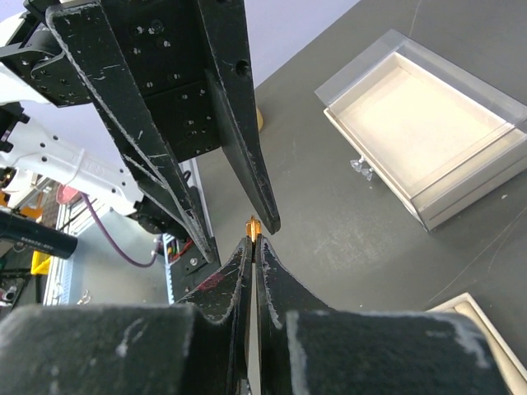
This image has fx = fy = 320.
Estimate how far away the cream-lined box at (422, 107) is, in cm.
42.6
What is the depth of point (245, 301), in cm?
7.8
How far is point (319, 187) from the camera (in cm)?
52.7
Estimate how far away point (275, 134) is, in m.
0.65
